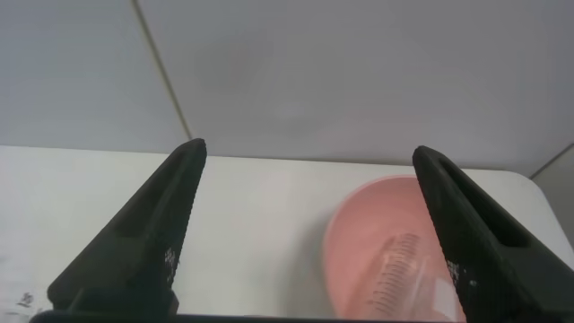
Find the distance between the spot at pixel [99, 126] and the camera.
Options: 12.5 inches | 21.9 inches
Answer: 12.5 inches
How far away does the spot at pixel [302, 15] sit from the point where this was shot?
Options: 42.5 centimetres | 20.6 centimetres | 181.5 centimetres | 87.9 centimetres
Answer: 20.6 centimetres
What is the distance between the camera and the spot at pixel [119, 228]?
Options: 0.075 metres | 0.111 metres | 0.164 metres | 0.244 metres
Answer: 0.075 metres
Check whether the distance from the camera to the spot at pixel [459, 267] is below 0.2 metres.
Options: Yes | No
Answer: Yes
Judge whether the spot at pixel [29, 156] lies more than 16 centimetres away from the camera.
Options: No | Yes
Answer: Yes
